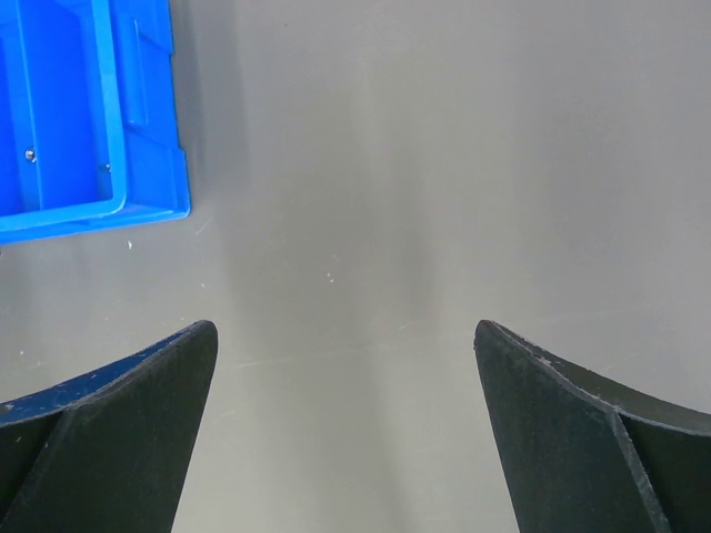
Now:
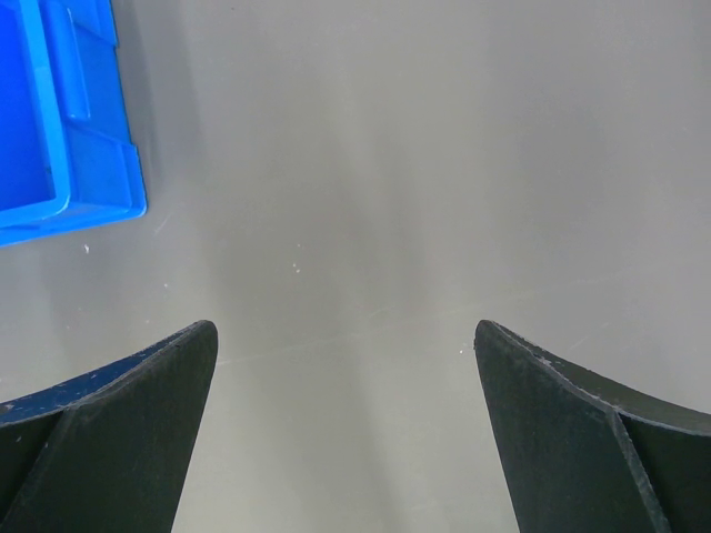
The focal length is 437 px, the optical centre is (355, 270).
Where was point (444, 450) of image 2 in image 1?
[463, 464]
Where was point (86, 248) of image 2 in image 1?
[129, 244]
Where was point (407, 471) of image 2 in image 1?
[424, 482]
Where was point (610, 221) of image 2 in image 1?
[642, 253]
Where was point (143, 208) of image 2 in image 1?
[187, 210]
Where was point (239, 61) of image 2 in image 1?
[288, 75]
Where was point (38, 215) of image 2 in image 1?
[95, 214]
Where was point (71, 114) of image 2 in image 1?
[131, 120]
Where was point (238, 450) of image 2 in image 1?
[261, 449]
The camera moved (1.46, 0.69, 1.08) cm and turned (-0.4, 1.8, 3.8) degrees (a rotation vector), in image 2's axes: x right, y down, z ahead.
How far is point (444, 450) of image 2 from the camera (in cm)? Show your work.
In image 1: (463, 464)
Lens distortion: small
Corrected for the turn = (463, 464) rotated by (0.4, -1.8, -3.8) degrees = (461, 452)
Parallax in x = 461 - 444 = 17 px
Pixels from centre = 461 - 355 = 106 px
Depth = (focal length * move right - pixels from centre * move ahead) / parallax = (437 * 1.46 - 106 * 1.08) / 17 = (638.02 - 114.48) / 17 = 523.54 / 17 = 30.8 cm
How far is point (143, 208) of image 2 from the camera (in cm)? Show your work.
In image 1: (187, 210)
Lens distortion: small
Corrected for the turn = (187, 210) rotated by (0.4, -1.8, -3.8) degrees = (167, 218)
Parallax in x = 167 - 143 = 24 px
Pixels from centre = 167 - 355 = -188 px
Depth = (focal length * move right - pixels from centre * move ahead) / parallax = (437 * 1.46 - (-188) * 1.08) / 24 = (638.02 - (-203.04)) / 24 = 841.06 / 24 = 35.0 cm
